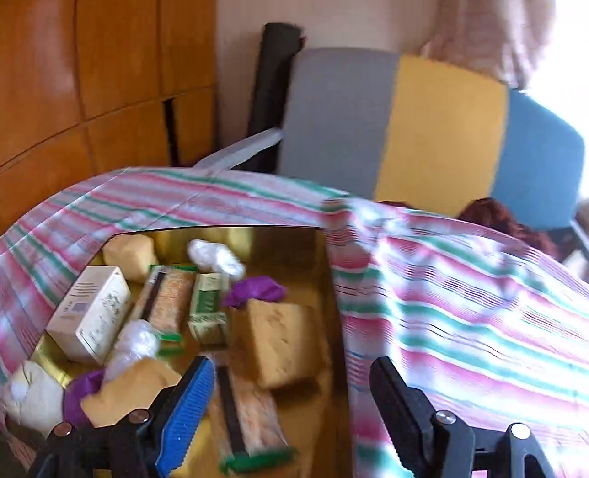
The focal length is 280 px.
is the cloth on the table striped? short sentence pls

Yes, the cloth has stripes.

I'm wondering how far the white box @ [92, 315] is from the gold tray @ [342, 376]. Answer in millimetres. A rough figure will do. Return JSON.

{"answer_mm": 228}

Could you work out the distance between the point at [476, 162] and the brown sponge @ [284, 344]? Answer in millimetres. A rough figure will do. Return JSON.

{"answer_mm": 874}

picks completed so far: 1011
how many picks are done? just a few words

1011 picks done

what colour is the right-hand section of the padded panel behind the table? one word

Blue

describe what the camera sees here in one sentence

Two dark gripper fingers reach over a table with a striped cloth, where a gold-coloured bin holds small boxes, packets, tan blocks and crumpled white and purple items.

